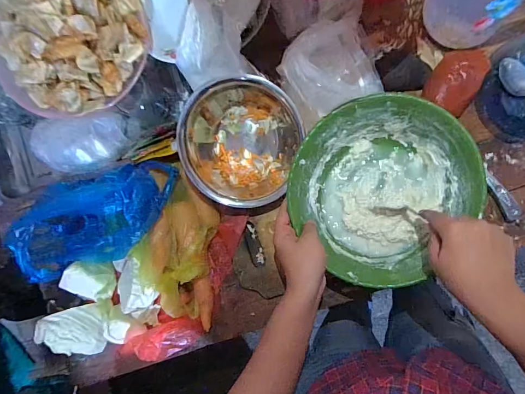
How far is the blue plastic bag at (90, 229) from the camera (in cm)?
52.1
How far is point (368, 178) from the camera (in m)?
0.42
